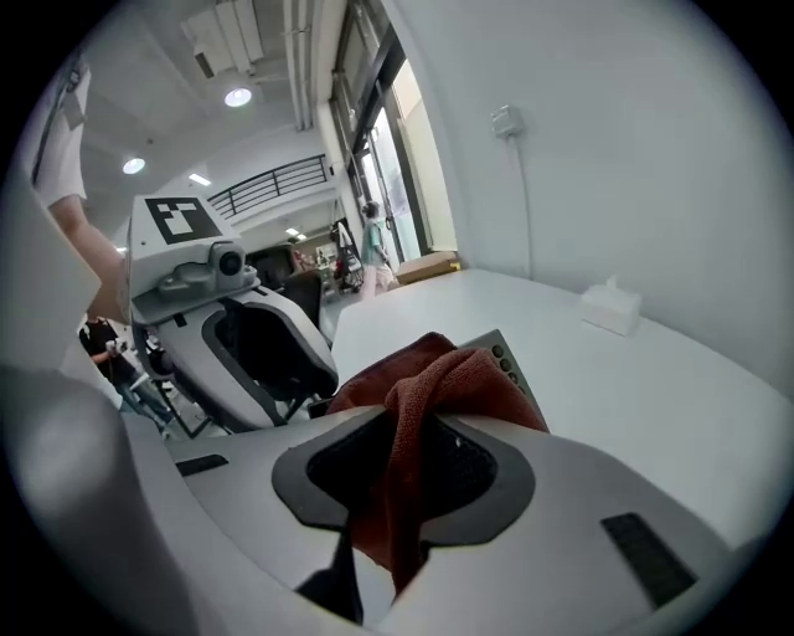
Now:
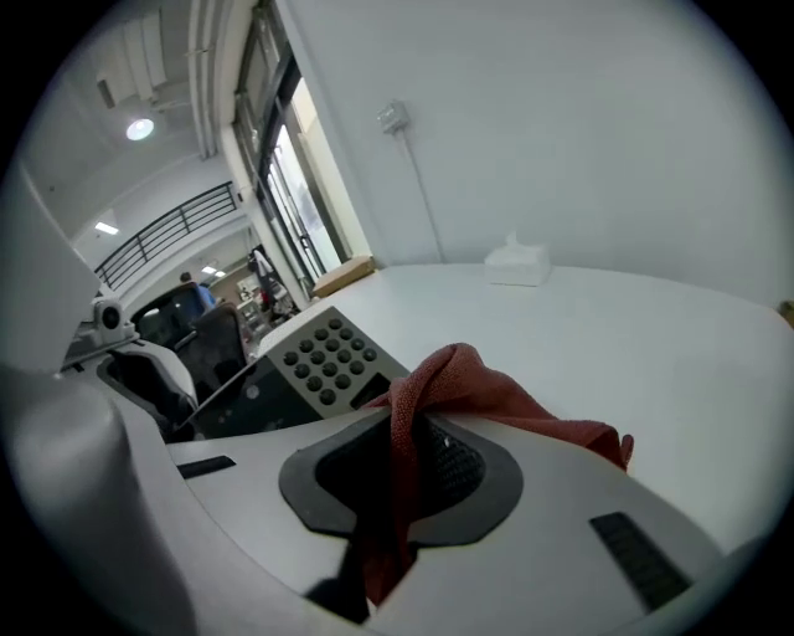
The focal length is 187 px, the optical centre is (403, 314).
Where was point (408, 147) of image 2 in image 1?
[519, 156]
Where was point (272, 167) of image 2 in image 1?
[367, 147]
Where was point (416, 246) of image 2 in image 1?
[506, 256]
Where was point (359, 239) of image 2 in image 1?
[446, 233]
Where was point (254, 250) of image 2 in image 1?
[338, 222]
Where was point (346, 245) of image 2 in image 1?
[429, 234]
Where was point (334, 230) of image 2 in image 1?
[420, 218]
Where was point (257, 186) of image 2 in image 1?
[349, 163]
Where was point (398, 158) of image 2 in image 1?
[506, 164]
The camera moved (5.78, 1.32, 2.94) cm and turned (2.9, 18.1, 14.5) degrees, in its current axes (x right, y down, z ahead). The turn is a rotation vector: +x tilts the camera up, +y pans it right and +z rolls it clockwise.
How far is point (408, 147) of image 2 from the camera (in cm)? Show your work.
Same point in image 1: (519, 156)
Lens distortion: too large to triangulate
Depth ≈ 46.8 cm
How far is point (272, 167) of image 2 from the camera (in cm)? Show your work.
Same point in image 1: (367, 147)
Lens distortion: too large to triangulate
Depth ≈ 177.3 cm
